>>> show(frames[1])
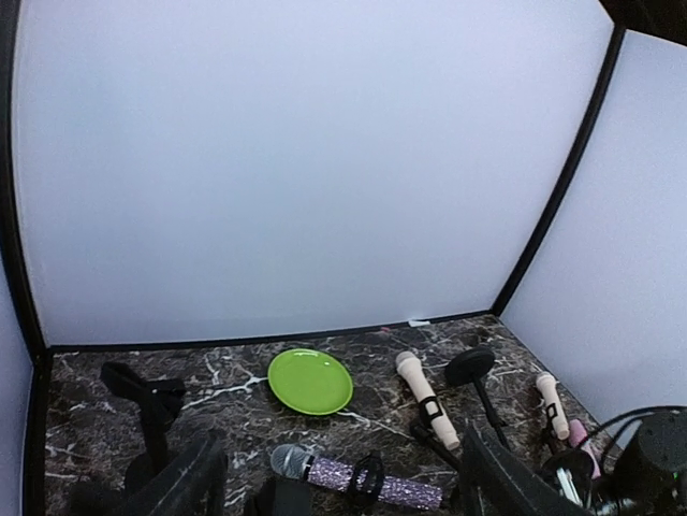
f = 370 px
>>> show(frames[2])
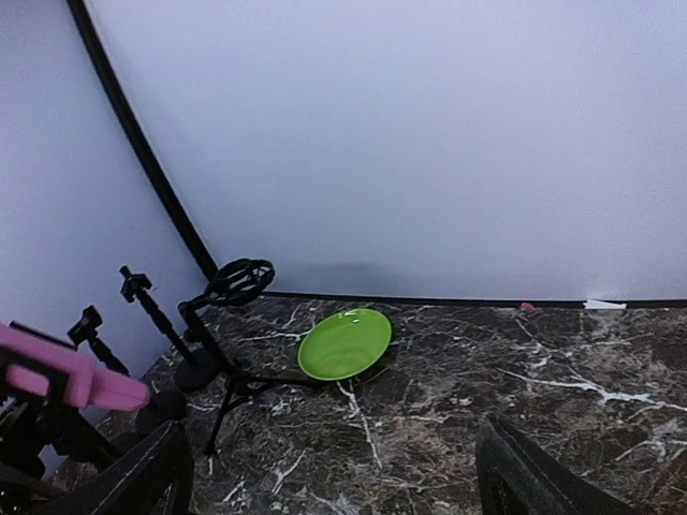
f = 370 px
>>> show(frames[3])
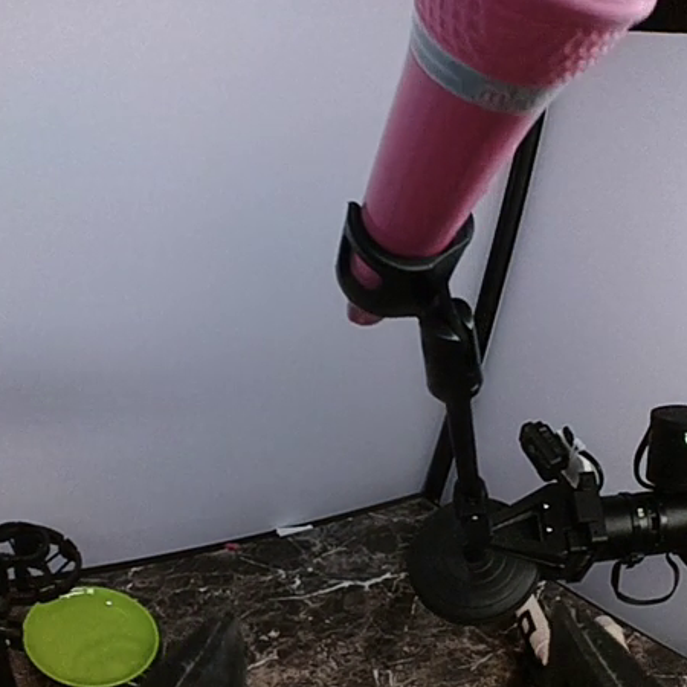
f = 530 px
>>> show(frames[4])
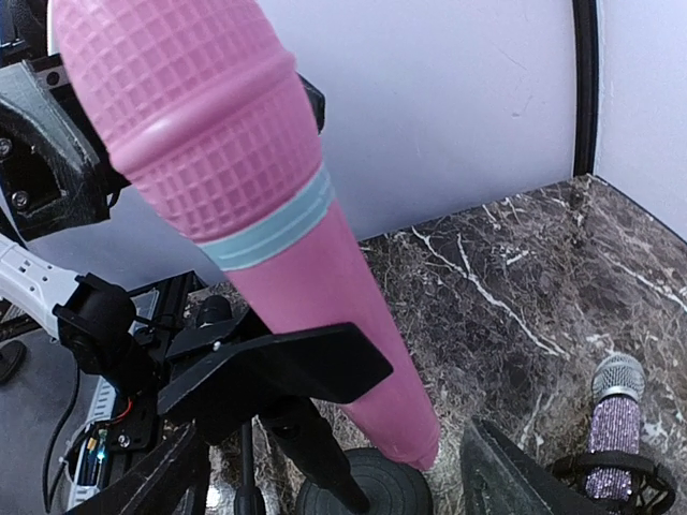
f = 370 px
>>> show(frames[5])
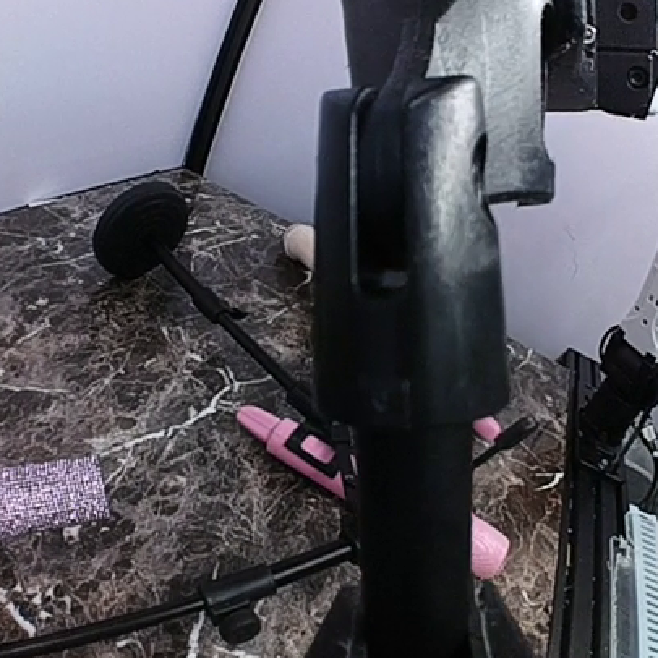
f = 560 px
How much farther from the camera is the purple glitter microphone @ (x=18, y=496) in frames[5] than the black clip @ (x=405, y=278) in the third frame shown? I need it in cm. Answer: 5.3 cm
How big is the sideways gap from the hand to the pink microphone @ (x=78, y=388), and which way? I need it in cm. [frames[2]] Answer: 13.8 cm left
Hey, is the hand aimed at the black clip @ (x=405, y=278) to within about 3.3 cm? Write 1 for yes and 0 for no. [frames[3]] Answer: 0
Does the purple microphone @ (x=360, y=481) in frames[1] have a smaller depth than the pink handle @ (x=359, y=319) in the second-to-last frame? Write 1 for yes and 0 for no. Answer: 0
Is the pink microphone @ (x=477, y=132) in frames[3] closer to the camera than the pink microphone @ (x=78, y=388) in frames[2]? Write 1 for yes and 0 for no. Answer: 1
